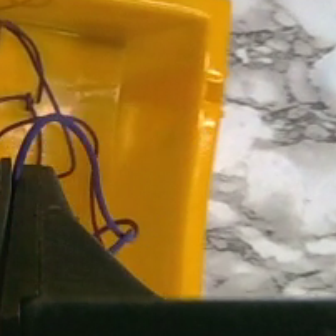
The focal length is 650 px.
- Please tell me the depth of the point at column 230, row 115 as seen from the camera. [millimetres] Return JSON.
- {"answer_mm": 330}
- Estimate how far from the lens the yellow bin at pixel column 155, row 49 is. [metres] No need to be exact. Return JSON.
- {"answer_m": 0.27}
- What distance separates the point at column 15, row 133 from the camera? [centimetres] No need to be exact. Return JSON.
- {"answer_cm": 28}
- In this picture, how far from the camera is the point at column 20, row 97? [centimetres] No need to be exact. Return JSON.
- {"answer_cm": 28}
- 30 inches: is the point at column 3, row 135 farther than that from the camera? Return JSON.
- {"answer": false}
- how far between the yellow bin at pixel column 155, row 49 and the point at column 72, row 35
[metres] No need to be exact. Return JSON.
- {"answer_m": 0.04}
